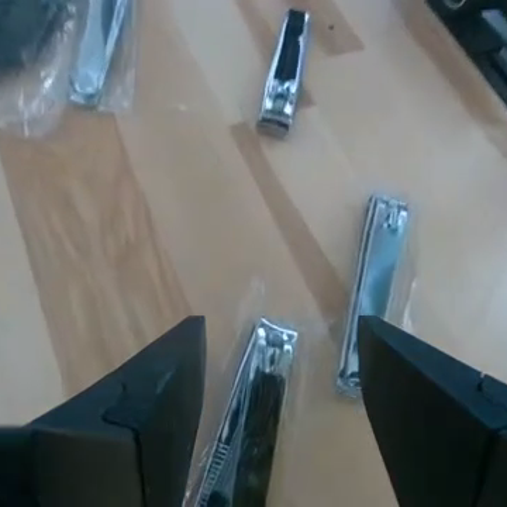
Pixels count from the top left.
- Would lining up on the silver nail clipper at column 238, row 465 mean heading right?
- no
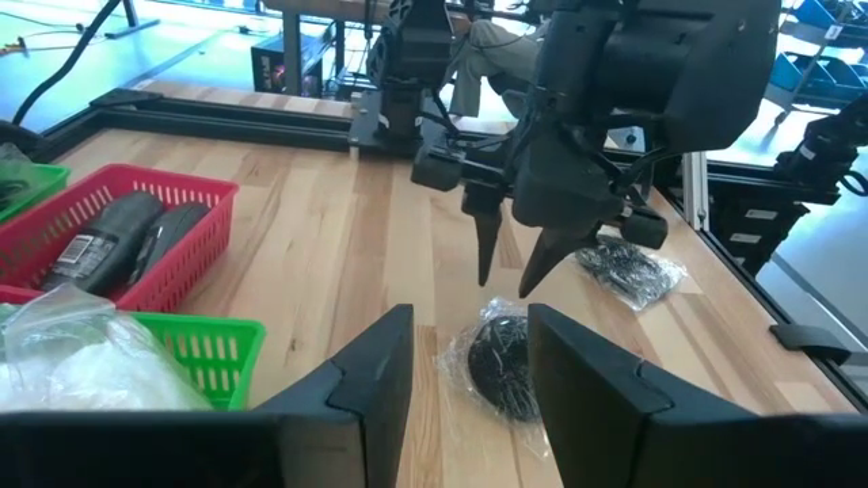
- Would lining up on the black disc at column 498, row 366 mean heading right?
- yes
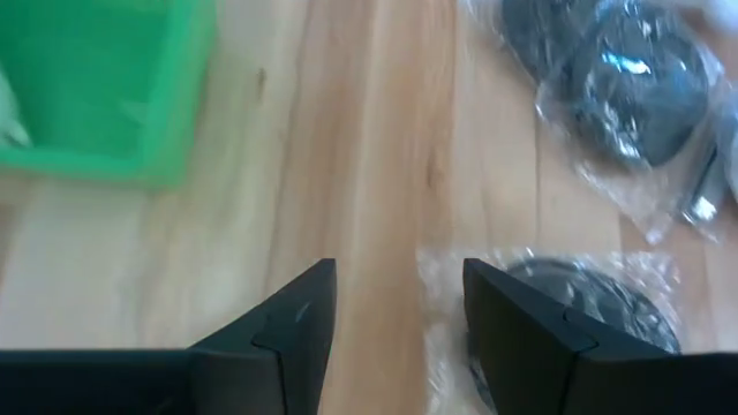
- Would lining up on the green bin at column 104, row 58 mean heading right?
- no
